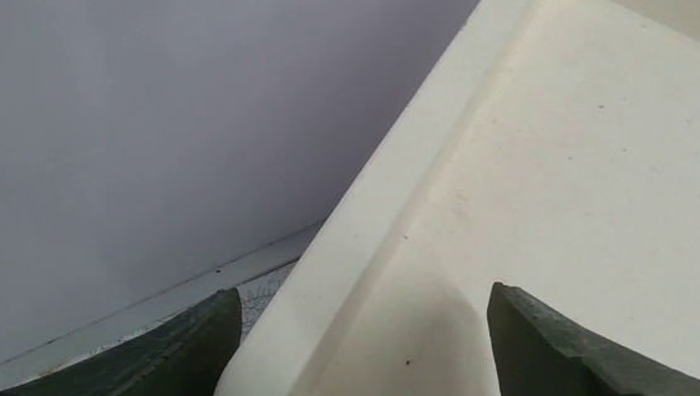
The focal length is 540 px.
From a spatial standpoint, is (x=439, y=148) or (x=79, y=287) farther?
(x=79, y=287)

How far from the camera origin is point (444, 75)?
0.525 ft

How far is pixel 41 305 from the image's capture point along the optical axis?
340mm

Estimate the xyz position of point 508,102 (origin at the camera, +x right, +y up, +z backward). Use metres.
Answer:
(0.059, 0.035, -0.198)

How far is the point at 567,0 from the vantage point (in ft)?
0.769

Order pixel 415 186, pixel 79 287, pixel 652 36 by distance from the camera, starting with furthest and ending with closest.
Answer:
pixel 79 287 → pixel 652 36 → pixel 415 186

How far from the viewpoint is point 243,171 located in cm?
33.7

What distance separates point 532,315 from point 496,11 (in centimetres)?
11.0

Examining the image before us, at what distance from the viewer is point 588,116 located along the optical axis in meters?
0.199

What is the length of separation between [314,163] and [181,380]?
284mm

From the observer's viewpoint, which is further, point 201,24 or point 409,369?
point 201,24

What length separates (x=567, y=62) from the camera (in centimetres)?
21.2

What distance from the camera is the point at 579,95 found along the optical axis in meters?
0.204

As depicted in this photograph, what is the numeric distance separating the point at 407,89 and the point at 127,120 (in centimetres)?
17.8

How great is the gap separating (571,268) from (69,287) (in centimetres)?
30.2

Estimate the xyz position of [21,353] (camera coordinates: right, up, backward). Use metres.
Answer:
(-0.226, -0.107, -0.373)

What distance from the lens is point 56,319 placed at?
36.1cm

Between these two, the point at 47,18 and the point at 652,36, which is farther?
the point at 652,36

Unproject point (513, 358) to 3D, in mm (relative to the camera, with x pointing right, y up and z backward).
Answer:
(38, -37, -120)

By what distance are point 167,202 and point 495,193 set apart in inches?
8.33

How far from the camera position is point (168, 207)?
327 millimetres

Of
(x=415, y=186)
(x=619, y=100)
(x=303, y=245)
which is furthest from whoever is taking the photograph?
(x=303, y=245)

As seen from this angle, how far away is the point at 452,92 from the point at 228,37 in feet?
0.425
